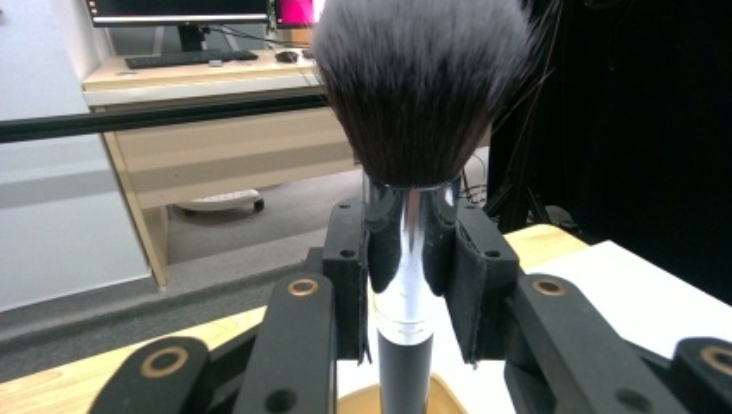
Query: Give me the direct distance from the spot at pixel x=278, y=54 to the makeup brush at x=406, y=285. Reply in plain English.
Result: Straight-line distance, the spot at pixel x=278, y=54 to the makeup brush at x=406, y=285: 142.4cm.
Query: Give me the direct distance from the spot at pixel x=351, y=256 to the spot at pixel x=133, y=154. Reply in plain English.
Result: Straight-line distance, the spot at pixel x=351, y=256 to the spot at pixel x=133, y=154: 134.6cm.
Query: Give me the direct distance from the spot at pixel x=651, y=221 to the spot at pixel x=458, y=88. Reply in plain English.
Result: Straight-line distance, the spot at pixel x=651, y=221 to the spot at pixel x=458, y=88: 148.6cm.
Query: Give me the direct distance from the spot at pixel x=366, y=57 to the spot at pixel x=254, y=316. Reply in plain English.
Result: Straight-line distance, the spot at pixel x=366, y=57 to the spot at pixel x=254, y=316: 42.2cm.
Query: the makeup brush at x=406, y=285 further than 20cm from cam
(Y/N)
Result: N
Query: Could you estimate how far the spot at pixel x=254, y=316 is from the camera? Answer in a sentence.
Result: From the lens, the spot at pixel x=254, y=316 is about 43.5cm away.
